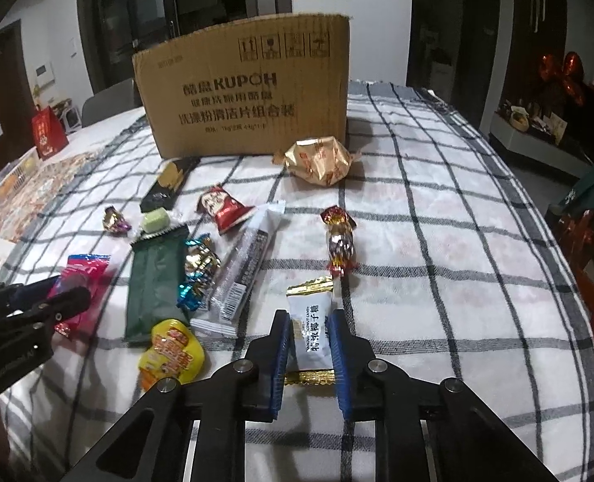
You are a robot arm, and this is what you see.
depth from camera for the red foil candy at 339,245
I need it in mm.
158

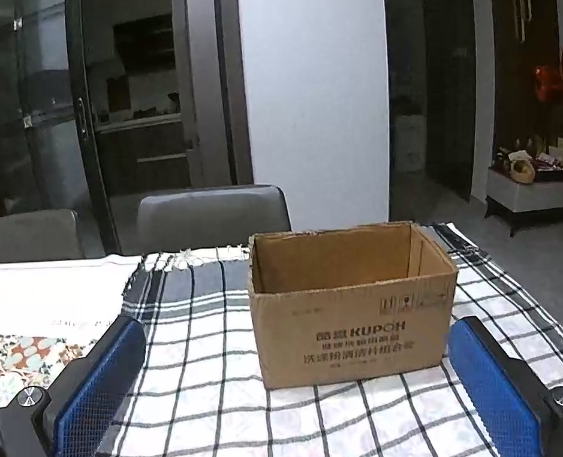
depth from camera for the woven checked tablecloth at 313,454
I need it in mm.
344

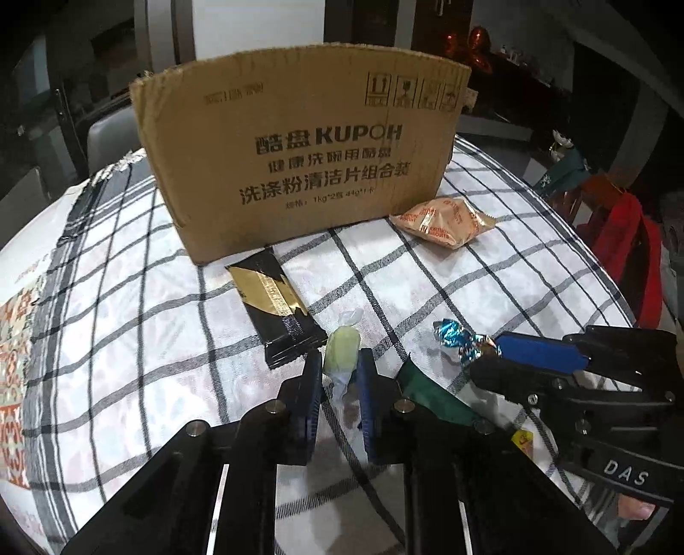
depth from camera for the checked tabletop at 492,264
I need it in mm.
214

